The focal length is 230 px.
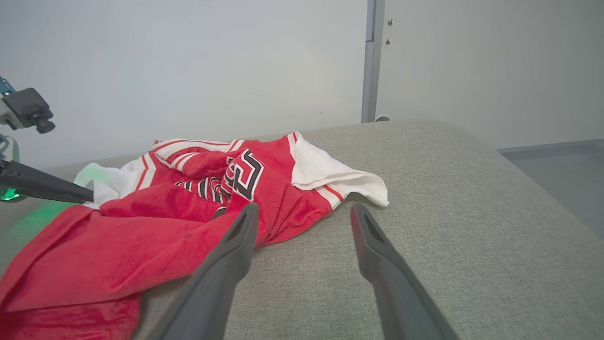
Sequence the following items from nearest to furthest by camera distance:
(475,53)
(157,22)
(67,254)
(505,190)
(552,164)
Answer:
1. (67,254)
2. (505,190)
3. (157,22)
4. (475,53)
5. (552,164)

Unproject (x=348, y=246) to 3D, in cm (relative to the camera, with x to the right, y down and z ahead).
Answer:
(4.0, 5.2, 20.5)

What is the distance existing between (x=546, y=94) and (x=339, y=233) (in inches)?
31.43

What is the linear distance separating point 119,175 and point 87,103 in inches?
15.11

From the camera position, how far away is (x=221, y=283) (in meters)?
0.07

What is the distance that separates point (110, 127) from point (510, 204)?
0.76m

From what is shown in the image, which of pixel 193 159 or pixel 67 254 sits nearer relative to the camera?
pixel 67 254

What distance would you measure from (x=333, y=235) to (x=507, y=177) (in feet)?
0.75

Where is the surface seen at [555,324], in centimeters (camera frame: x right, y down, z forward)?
(17.3, 9.4, 14.9)

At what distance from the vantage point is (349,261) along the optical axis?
0.20 metres

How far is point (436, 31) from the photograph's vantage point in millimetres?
515

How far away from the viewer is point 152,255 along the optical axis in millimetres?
162

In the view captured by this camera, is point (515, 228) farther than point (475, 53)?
No

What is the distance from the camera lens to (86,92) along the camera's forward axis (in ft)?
1.62

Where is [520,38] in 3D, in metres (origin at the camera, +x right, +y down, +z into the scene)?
(0.515, -0.353, 0.526)

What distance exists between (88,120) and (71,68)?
0.12 metres

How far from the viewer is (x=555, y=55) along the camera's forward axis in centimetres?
54.8

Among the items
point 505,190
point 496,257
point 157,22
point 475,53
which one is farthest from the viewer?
point 475,53

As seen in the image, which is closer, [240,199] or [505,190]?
[240,199]

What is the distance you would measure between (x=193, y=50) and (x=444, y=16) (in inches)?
21.35

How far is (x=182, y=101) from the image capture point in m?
0.53

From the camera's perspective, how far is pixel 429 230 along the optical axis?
21.5cm

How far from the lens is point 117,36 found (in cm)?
43.8
